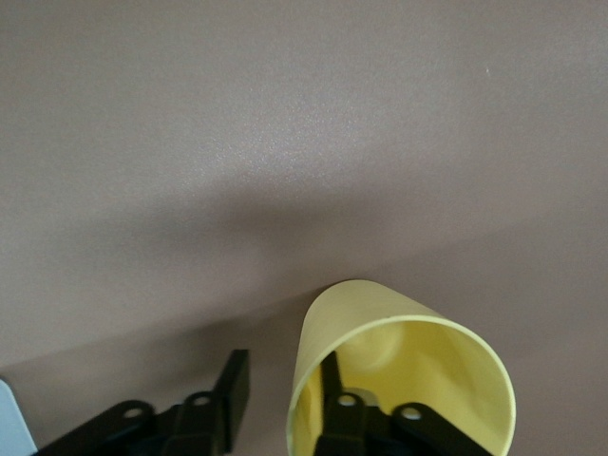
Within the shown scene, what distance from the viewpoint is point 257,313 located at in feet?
0.642

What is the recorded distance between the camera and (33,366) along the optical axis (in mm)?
190

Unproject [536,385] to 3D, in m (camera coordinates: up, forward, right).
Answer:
(-0.090, 0.215, 0.135)

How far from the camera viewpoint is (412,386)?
17.8 cm

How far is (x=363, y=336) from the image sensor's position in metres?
0.199

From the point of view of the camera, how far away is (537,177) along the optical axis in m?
0.198

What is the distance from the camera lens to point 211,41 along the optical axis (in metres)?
0.176

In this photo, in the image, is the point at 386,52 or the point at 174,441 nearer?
the point at 174,441

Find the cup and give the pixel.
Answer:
(380,314)

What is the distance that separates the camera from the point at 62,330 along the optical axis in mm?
189

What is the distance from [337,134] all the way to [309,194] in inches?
1.32

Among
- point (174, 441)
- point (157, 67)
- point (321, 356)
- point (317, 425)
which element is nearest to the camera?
point (174, 441)

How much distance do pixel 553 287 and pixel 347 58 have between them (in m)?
0.170

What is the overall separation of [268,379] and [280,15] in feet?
0.614

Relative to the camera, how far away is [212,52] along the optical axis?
0.176m

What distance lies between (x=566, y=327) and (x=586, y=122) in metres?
0.115

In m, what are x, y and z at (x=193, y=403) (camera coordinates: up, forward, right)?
(-0.054, 0.115, -0.036)
